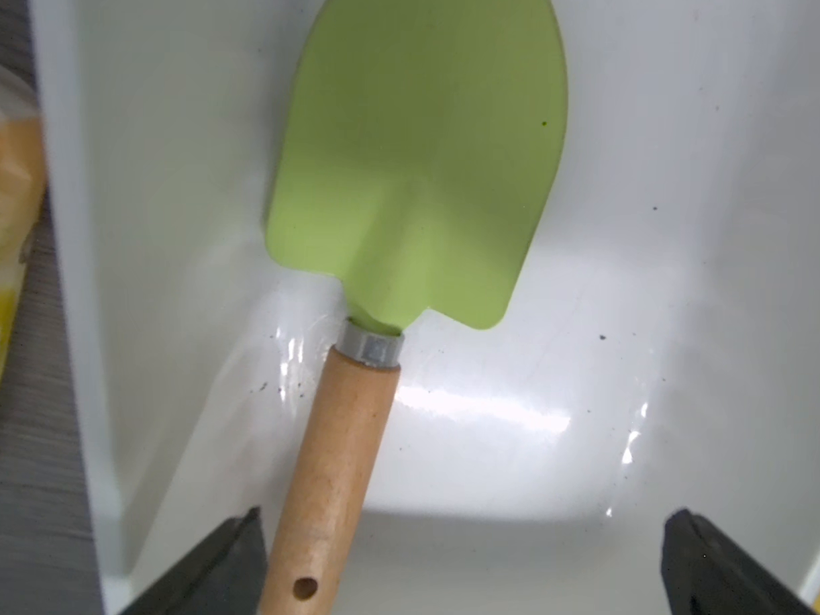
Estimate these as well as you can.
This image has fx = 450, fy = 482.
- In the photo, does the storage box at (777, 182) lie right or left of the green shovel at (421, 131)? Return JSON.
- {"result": "right"}
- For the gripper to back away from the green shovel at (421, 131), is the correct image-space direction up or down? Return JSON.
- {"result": "down"}
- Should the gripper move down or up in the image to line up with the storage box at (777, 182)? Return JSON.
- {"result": "up"}
